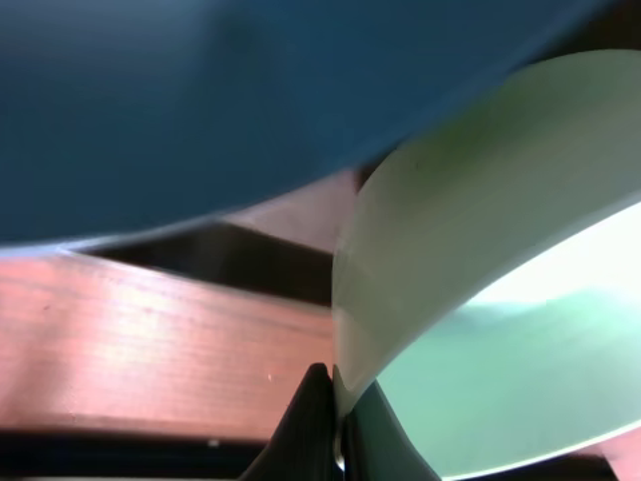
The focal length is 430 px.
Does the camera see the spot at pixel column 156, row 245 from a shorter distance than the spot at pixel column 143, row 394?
Yes.
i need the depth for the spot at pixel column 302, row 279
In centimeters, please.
15.4 centimetres.
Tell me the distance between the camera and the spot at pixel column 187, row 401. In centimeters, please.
20.3 centimetres.
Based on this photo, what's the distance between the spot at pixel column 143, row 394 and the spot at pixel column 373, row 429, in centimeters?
15.9 centimetres.
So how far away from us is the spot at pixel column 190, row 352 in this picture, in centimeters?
17.6 centimetres.
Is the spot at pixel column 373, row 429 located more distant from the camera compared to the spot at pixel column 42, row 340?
No.
